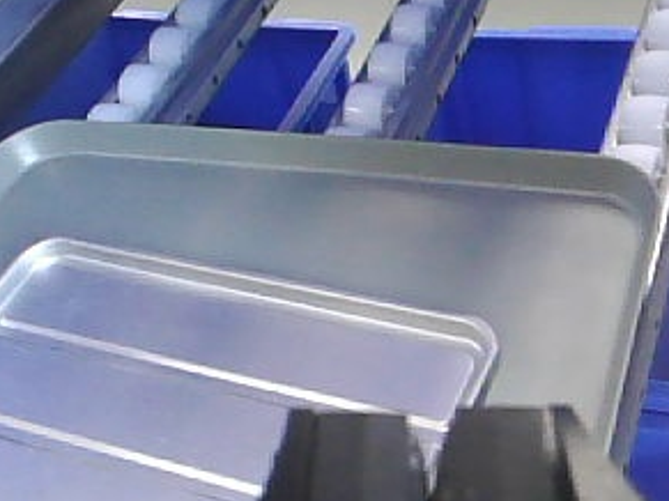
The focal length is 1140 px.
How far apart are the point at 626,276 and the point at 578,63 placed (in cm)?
77.3

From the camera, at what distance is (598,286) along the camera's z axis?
0.46 m

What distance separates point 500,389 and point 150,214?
0.681 ft

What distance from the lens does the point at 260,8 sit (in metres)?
0.73

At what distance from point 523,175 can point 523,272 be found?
5.4 centimetres

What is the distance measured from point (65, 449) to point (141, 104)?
0.827 feet

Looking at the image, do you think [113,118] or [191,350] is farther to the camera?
[113,118]

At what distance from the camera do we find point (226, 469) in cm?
42.5

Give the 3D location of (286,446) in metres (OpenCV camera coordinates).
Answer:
(-0.004, 0.018, 0.108)

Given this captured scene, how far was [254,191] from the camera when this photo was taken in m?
0.55

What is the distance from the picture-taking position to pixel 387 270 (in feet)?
1.60

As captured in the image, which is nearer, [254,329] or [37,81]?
[254,329]

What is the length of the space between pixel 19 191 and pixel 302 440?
1.676ft

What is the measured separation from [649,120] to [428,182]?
4.37 inches

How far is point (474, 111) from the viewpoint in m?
1.27

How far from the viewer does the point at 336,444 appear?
0.347 feet

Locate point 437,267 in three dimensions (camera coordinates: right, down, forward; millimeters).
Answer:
(44, 7, 482)

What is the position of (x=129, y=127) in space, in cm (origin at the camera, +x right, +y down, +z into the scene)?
(-10.5, -6.4, 58.9)

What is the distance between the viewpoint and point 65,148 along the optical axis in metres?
0.60

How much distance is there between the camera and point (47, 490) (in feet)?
1.43
